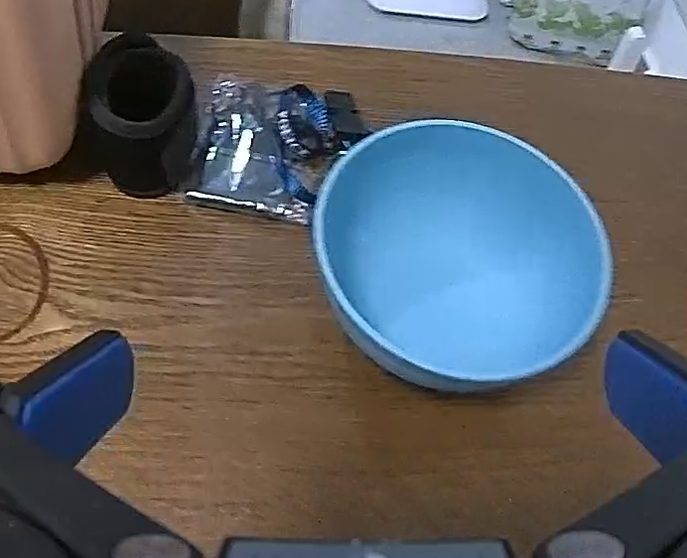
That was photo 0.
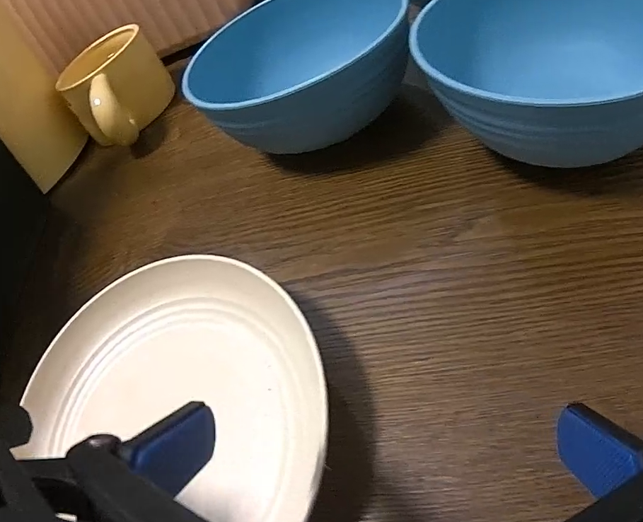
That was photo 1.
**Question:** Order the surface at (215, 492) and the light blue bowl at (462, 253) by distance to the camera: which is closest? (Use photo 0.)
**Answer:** the surface at (215, 492)

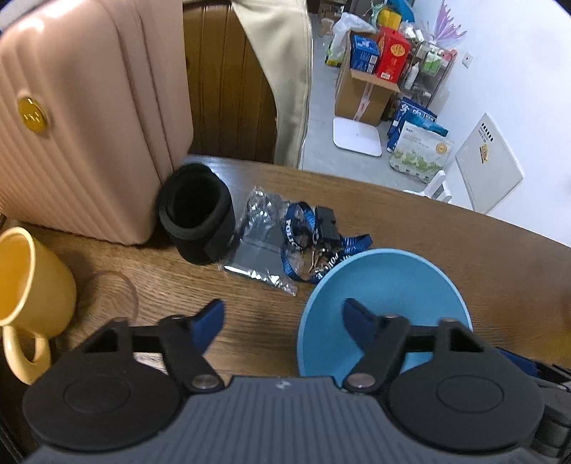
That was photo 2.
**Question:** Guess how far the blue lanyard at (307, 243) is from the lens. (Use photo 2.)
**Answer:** around 9.9 inches

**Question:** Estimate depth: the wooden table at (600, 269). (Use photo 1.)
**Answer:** around 8.7 inches

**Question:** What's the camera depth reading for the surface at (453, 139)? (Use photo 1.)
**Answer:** around 12.0 inches

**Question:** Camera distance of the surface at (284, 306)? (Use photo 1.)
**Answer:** around 9.2 inches

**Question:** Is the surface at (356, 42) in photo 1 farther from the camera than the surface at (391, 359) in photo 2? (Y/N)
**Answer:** Y

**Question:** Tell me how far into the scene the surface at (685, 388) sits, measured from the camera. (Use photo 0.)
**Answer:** around 4.2 inches

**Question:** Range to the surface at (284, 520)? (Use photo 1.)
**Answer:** around 7.7 inches

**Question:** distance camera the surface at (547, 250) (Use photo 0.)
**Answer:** around 15.5 inches

